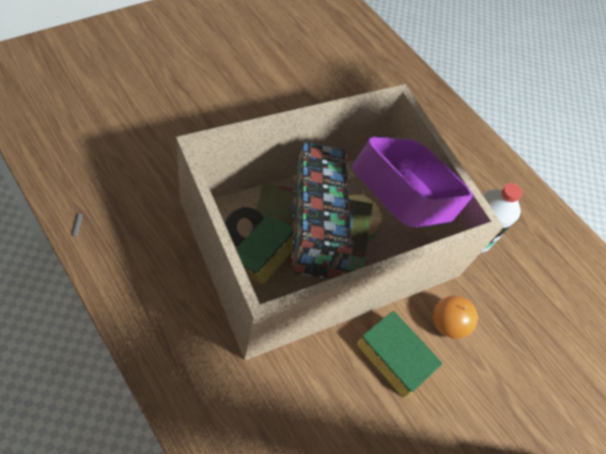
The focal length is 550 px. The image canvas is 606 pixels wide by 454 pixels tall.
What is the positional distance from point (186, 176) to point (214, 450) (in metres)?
0.390

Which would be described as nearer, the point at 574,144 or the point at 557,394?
the point at 557,394

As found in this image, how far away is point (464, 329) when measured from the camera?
0.847m

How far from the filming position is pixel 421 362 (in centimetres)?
82.0

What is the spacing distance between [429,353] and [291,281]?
0.243 metres

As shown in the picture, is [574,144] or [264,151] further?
[574,144]

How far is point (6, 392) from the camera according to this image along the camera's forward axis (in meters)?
1.440

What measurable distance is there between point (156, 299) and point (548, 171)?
1799 mm

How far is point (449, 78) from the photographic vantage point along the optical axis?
92.25 inches

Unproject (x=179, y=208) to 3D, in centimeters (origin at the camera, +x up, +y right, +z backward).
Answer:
(3.1, -21.1, -93.9)

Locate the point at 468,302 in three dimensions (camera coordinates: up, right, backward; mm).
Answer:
(-120, 262, -863)

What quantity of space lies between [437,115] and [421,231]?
29.9 centimetres

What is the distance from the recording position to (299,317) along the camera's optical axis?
2.489 feet

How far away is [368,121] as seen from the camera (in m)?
0.959

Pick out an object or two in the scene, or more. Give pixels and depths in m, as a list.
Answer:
- sponge (399, 354): 0.821 m
- box (321, 213): 0.761 m
- tray (418, 174): 0.895 m

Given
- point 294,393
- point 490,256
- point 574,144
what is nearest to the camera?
point 294,393

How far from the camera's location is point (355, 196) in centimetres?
96.3

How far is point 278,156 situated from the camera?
933 mm
